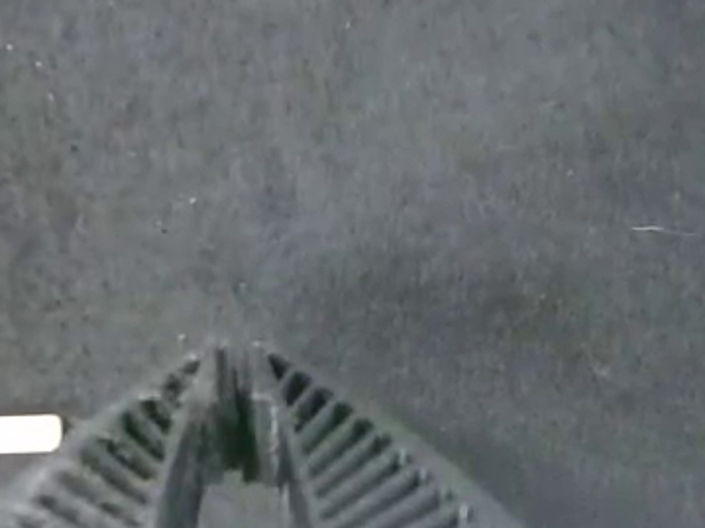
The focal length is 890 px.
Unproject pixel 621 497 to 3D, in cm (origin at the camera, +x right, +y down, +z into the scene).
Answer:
(4.5, 4.0, 15.4)

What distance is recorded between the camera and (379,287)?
0.15 meters

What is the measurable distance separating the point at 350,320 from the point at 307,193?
2.4 centimetres

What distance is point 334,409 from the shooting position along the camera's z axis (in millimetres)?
114

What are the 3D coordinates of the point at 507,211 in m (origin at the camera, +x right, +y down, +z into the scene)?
(0.027, -0.009, 0.158)

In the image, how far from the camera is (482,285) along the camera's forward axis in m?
0.16

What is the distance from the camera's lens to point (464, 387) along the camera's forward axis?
6.08 inches

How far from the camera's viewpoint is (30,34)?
15.6 centimetres

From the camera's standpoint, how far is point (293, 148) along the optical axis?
15.7cm

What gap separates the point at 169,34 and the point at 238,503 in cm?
8.3

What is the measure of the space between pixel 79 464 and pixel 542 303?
87mm

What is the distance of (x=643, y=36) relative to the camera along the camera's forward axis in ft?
0.53

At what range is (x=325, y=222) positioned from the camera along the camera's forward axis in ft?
0.51

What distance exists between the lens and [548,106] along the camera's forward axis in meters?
0.16

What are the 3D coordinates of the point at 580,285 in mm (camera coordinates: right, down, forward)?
(40, 4, 158)

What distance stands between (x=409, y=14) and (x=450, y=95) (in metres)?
0.02

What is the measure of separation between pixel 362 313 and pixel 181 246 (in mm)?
33

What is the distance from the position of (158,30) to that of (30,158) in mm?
32
